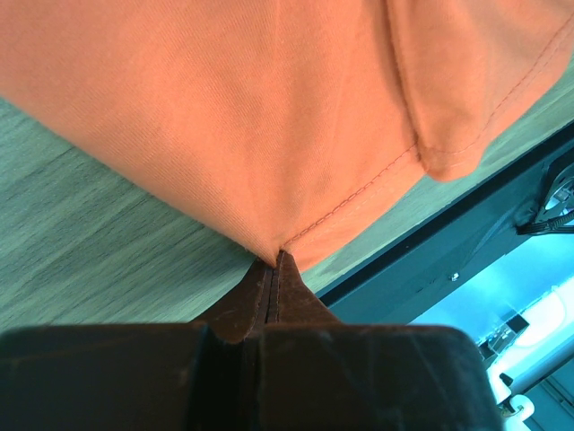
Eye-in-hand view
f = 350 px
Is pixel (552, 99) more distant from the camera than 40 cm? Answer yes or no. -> No.
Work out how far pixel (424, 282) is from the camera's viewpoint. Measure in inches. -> Pixel (424, 282) appears at a camera distance of 10.6 in.
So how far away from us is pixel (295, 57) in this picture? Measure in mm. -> From the lens, pixel (295, 57) is about 92 mm away.
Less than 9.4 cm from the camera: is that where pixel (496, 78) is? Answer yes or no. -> No.
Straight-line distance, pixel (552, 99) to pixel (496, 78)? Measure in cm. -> Measured in 3D, the distance from pixel (552, 99) to pixel (496, 78) is 8.9 cm.
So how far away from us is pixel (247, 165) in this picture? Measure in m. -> The camera sees pixel (247, 165) at a depth of 0.107 m.
